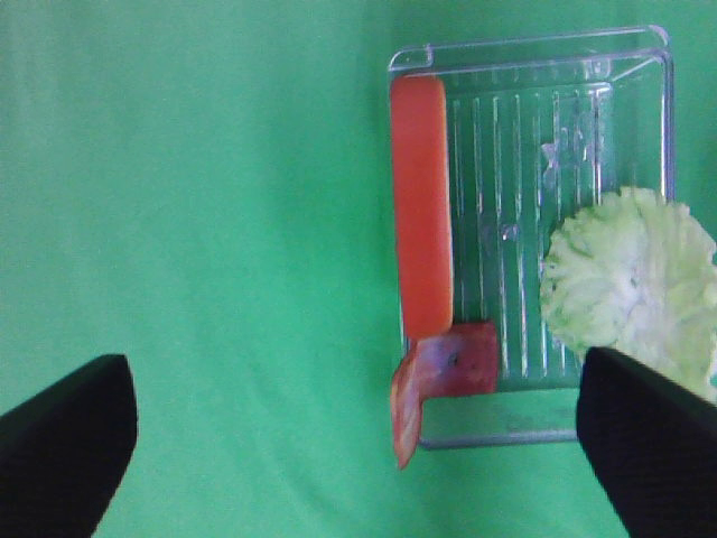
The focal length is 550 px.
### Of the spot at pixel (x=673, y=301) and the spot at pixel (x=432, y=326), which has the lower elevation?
spot at pixel (x=673, y=301)

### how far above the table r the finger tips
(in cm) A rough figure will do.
20

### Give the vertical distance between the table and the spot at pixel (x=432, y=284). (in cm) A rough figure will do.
13

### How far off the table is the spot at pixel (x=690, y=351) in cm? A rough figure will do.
7

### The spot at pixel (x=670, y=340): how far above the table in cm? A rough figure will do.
5

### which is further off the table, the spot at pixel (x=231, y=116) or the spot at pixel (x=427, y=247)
spot at pixel (x=427, y=247)

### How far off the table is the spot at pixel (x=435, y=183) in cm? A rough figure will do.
14

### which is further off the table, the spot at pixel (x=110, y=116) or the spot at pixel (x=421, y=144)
spot at pixel (x=421, y=144)

